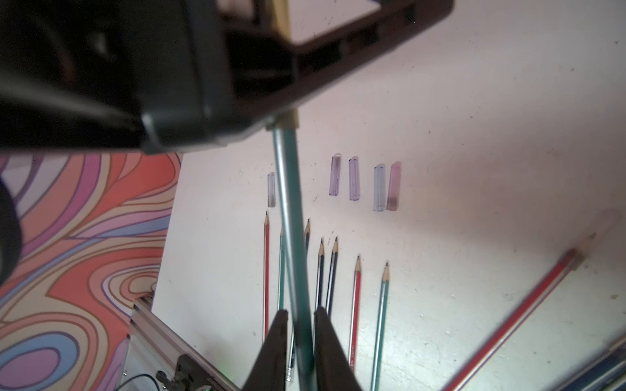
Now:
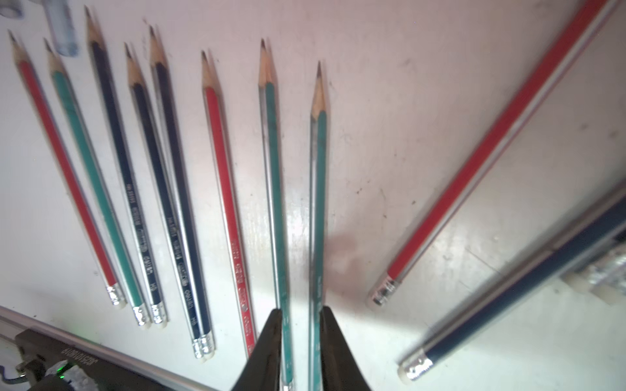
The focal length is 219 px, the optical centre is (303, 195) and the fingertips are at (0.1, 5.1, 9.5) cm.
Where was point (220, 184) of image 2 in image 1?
[352, 314]
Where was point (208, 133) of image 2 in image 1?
[353, 290]
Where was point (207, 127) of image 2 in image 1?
[353, 287]
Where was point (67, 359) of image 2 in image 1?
[211, 386]
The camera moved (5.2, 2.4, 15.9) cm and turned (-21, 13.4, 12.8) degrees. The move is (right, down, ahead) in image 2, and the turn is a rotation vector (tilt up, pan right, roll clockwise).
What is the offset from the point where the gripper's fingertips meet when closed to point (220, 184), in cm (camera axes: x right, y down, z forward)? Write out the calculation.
Same point in image 1: (352, 314)
Lens distortion: small
Without the rotation = (352, 314) rotated by (21, -13.4, -12.8) degrees = (311, 216)
Parallax in x = 311 - 220 = 91 px
Pixels from centre = 311 - 303 = 8 px
Depth = (focal length * move right - pixels from centre * move ahead) / parallax = (219 * 5.2 - 8 * 15.9) / 91 = (1138.8 - 127.2) / 91 = 1011.6 / 91 = 11.1 cm
Right of the camera = (x - centre x) * depth / focal length = (220 - 303) * 11.1 / 219 = -4.2 cm
Down from the camera = (y - centre y) * depth / focal length = (184 - 195) * 11.1 / 219 = -0.6 cm
From the fingertips = (right, down, depth) - fingertips = (-4.2, -0.6, 11.1) - (0.1, 5.1, 9.5) = (-4.3, -5.7, 1.6) cm
Between the fingers? no
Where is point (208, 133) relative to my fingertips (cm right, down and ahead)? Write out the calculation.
Same point in image 1: (353, 290)
Lens distortion: small
Without the rotation = (353, 290) rotated by (21, -13.4, -12.8) degrees = (308, 197)
Parallax in x = 308 - 208 = 100 px
Pixels from centre = 308 - 303 = 5 px
Depth = (focal length * move right - pixels from centre * move ahead) / parallax = (219 * 5.2 - 5 * 15.9) / 100 = (1138.8 - 79.5) / 100 = 1059.3 / 100 = 10.6 cm
Right of the camera ≈ -4.5 cm
Down from the camera ≈ -2.8 cm
From the fingertips = (right, down, depth) - fingertips = (-4.5, -2.8, 10.6) - (0.1, 5.1, 9.5) = (-4.6, -7.9, 1.1) cm
Between the fingers? no
